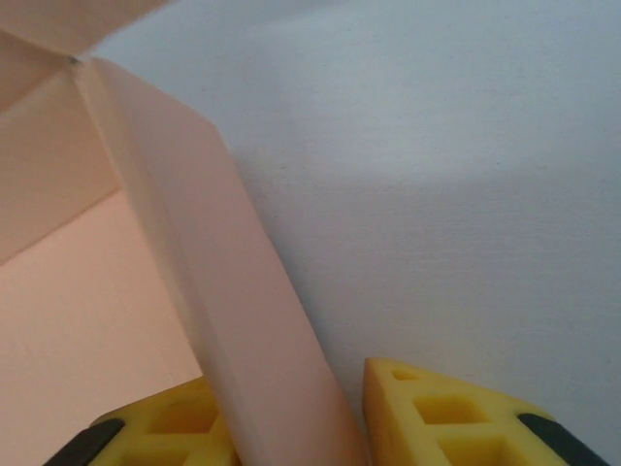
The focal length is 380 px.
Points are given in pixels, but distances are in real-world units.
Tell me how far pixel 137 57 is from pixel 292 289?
0.287 ft

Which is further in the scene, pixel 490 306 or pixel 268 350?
pixel 490 306

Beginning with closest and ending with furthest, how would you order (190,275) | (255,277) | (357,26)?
(190,275) < (255,277) < (357,26)

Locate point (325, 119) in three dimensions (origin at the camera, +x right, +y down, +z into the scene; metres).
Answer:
(0.003, -0.030, 0.100)

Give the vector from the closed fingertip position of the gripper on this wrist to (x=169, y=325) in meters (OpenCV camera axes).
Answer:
(-0.041, -0.010, 0.012)

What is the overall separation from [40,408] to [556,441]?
0.437 ft

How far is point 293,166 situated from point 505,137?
5.2 centimetres

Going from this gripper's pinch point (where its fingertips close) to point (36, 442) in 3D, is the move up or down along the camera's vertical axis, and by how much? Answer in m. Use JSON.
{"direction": "down", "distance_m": 0.027}

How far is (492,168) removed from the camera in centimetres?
9.0

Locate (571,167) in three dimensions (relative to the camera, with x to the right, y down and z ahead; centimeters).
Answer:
(5.9, -1.5, 8.5)

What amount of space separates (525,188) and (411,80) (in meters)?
0.038

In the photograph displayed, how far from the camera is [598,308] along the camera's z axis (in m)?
0.081

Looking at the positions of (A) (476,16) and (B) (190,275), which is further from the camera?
(A) (476,16)

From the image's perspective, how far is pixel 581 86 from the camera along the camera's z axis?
86mm

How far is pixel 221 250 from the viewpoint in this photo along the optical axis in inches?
2.60

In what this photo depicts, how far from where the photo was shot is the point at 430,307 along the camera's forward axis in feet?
0.291

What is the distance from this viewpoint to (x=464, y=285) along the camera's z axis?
0.288 ft

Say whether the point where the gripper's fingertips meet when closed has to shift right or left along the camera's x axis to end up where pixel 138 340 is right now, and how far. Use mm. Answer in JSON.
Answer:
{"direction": "left", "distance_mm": 51}

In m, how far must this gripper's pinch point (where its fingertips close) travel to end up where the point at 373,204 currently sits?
0.045

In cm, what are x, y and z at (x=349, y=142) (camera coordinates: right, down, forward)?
(1.0, -2.3, 9.8)

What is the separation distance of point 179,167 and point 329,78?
0.054 metres

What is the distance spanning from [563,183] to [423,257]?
0.035 meters

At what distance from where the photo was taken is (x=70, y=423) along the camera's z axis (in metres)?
0.110

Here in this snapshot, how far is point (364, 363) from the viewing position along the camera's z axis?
90 mm

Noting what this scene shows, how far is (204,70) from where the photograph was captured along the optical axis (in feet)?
0.362

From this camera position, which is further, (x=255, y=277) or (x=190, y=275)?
(x=255, y=277)

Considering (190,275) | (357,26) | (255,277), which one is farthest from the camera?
(357,26)
